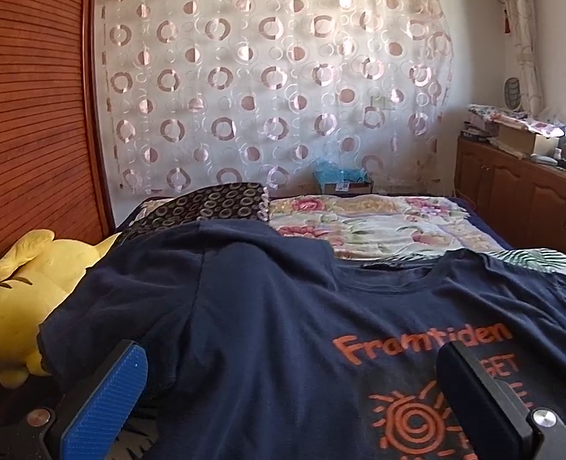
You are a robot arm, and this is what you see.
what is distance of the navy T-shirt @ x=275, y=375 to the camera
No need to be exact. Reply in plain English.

0.3 meters or so.

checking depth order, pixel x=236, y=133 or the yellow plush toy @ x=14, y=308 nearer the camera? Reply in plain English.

That would be the yellow plush toy @ x=14, y=308.

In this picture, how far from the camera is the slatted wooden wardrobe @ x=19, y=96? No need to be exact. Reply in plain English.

I'd say 0.7 meters.

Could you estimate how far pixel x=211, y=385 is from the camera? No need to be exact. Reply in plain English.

It's roughly 0.2 meters from the lens.

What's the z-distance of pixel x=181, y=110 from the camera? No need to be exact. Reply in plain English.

It's roughly 2.0 meters from the lens.

